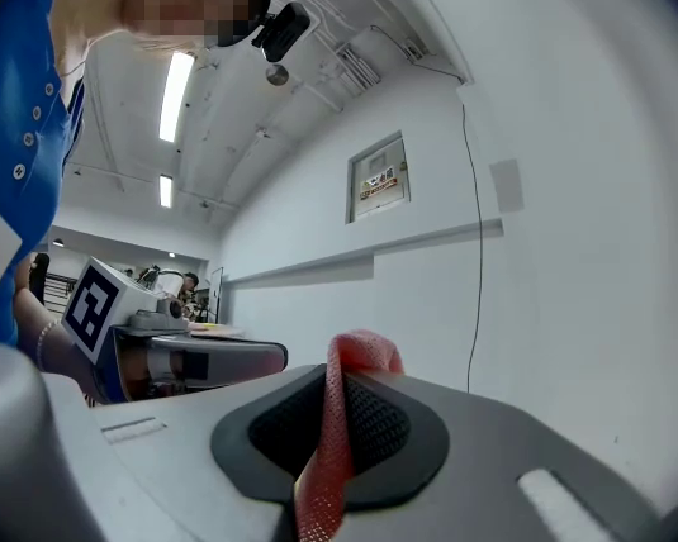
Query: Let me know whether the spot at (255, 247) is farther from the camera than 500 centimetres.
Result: no
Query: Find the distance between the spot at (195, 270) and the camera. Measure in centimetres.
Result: It's about 422.9 centimetres away.
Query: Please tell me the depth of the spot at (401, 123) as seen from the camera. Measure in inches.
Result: About 40.0 inches from the camera.
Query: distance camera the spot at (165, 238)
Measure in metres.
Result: Somewhere near 3.468 metres.
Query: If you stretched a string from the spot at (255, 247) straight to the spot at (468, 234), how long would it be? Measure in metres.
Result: Roughly 2.372 metres.
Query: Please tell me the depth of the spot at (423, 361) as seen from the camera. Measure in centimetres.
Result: Estimated at 79.4 centimetres.
